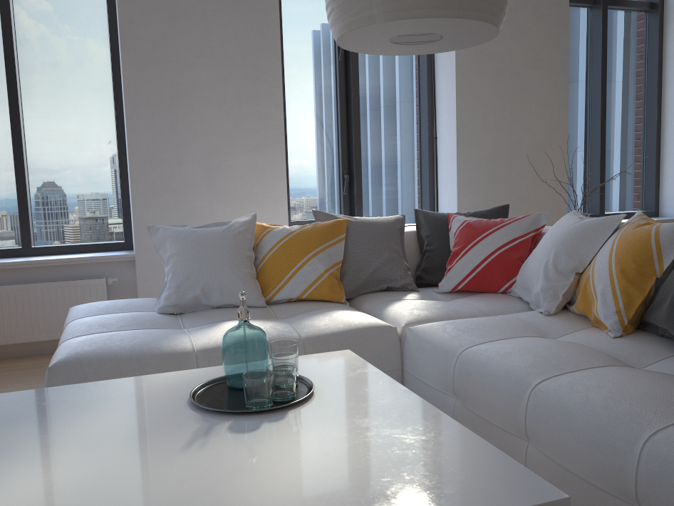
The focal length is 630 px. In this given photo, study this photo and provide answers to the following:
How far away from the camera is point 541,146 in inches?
193

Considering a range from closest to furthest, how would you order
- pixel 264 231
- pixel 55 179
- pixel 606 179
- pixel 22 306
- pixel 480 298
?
1. pixel 480 298
2. pixel 264 231
3. pixel 22 306
4. pixel 55 179
5. pixel 606 179

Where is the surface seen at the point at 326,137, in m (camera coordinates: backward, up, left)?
(-4.80, 0.88, 0.08)

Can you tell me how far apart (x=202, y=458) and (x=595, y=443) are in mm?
948

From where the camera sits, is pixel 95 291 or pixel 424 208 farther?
pixel 424 208

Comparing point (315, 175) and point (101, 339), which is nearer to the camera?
point (101, 339)

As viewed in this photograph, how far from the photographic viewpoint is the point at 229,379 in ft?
5.64

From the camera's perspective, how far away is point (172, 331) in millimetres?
2558

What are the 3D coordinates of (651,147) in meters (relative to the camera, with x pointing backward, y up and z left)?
(-5.75, 0.96, -2.87)

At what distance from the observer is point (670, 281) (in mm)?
2119

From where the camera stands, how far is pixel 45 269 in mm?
3944

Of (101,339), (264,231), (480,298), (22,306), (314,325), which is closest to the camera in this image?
(101,339)

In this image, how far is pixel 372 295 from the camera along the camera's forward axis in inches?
125

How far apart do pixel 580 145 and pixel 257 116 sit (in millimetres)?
3034

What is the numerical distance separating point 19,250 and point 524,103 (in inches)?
146

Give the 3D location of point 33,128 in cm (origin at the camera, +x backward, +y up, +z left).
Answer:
(-413, 81, 198)

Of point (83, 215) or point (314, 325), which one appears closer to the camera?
point (314, 325)

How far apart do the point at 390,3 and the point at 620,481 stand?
1.41m

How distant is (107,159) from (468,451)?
3678mm

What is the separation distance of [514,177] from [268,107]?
6.48 ft

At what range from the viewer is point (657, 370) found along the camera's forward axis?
6.20 feet

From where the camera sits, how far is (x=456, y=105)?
462cm

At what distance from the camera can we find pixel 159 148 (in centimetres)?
396
